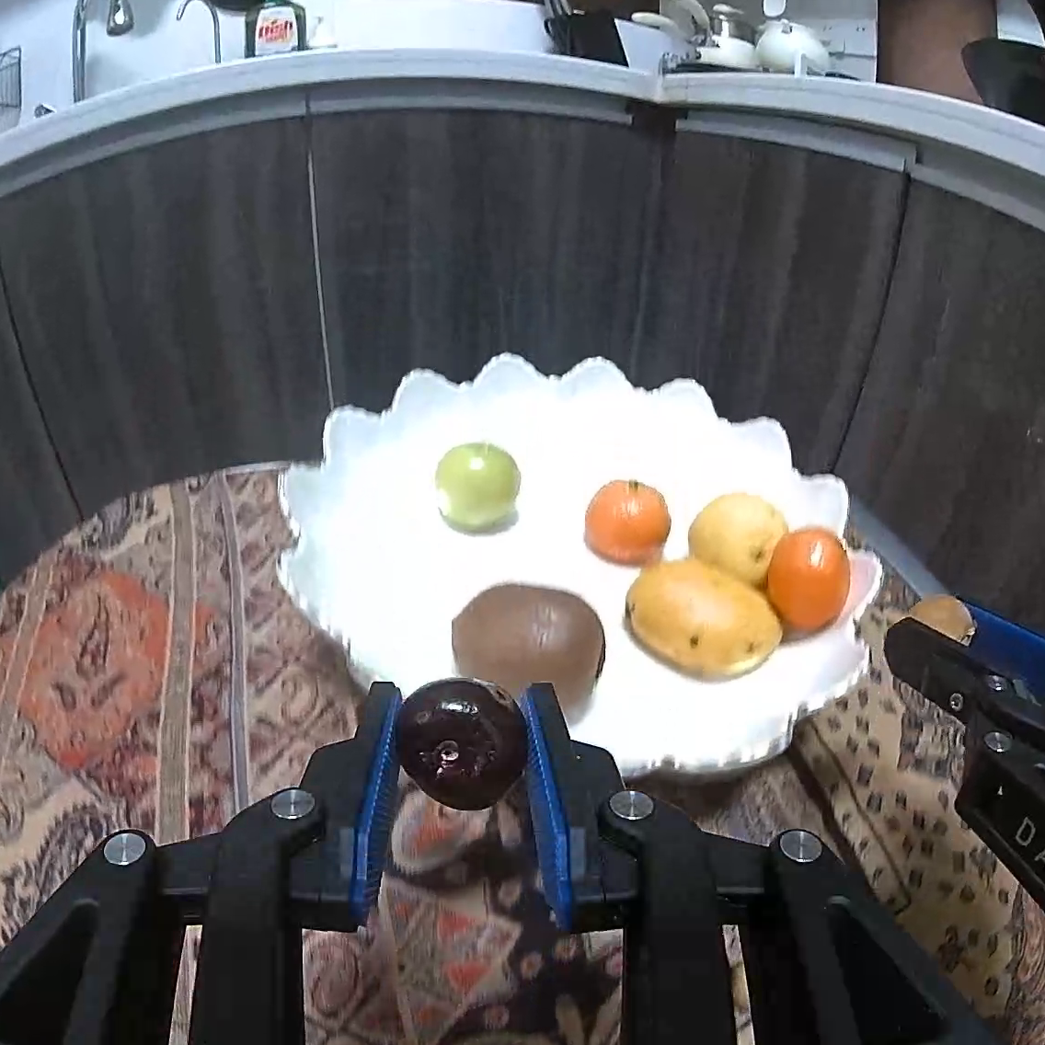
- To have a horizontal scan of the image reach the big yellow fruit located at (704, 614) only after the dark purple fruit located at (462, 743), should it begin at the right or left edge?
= left
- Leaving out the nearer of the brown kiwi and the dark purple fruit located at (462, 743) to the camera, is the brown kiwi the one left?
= yes
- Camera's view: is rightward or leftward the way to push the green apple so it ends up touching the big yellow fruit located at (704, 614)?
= rightward
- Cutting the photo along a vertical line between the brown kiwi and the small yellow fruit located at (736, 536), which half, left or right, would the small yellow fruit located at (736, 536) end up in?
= right
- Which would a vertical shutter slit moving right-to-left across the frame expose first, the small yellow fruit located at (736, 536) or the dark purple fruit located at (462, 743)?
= the small yellow fruit
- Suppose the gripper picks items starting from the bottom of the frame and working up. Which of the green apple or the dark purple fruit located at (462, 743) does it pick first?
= the dark purple fruit
